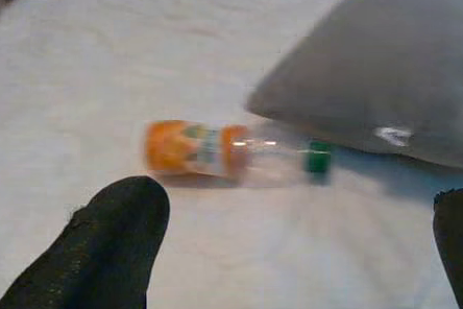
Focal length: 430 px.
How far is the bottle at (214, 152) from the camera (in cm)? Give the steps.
Real size ~ 17.7 cm
Edge pixels: (145, 150), (331, 156)
Apparent size = sqrt((331 - 145)**2 + (156 - 150)**2) = 186 px
Distance from the camera = focal length * real size / apparent size = 430 * 17.7 / 186 = 40.9 cm
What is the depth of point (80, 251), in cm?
6.8
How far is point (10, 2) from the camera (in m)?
0.999
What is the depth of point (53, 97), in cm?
61.2
